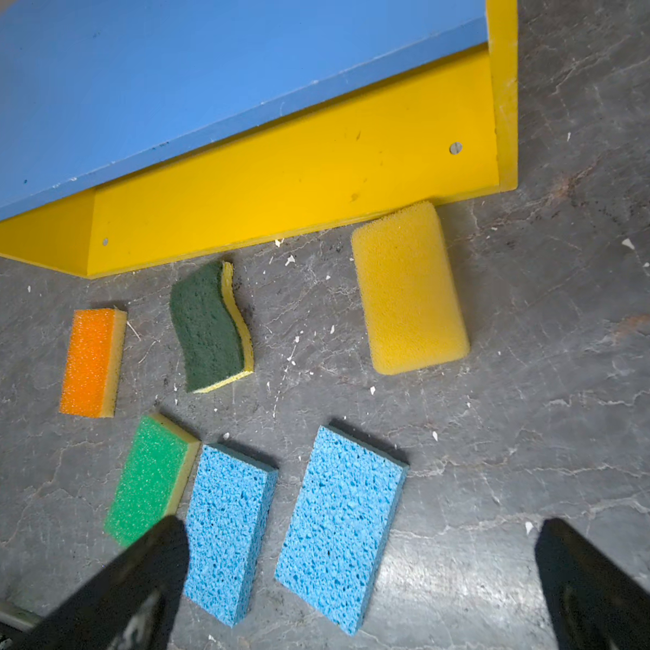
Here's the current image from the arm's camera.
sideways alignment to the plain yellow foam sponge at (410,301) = 2.9 centimetres right
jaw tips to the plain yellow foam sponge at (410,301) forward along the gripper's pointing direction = 18.5 centimetres
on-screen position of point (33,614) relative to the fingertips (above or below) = below
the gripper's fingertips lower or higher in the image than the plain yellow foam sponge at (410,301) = lower
